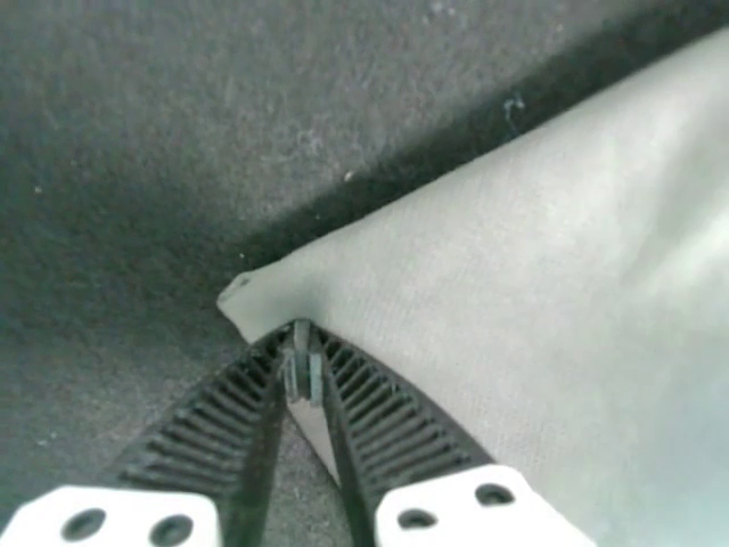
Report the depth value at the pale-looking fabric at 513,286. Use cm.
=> 14.3
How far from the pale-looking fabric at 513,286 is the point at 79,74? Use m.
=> 0.123
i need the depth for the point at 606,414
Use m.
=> 0.153
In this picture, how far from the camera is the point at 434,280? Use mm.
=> 141
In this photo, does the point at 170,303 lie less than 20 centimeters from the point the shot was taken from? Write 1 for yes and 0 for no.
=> 1
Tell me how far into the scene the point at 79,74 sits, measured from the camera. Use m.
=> 0.124
